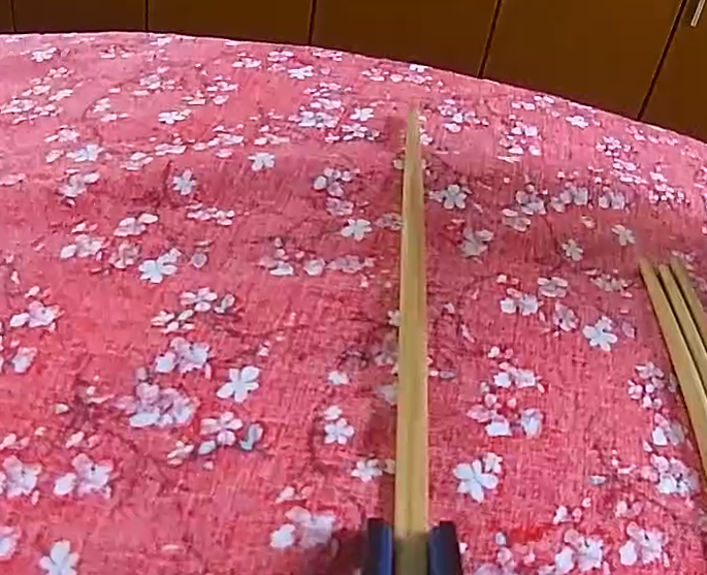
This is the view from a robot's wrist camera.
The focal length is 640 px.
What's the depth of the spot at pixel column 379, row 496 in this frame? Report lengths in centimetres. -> It's roughly 12.6 cm from the lens.
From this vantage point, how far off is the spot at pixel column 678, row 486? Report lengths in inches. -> Around 5.4 in.
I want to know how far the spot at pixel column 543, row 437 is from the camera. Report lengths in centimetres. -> The camera is 14.3 cm from the spot at pixel column 543, row 437.
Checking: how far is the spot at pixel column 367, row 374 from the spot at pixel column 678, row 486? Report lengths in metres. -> Estimated: 0.083 m.
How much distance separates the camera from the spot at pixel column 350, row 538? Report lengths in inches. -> Looks like 4.7 in.
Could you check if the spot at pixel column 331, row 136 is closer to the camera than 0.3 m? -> yes
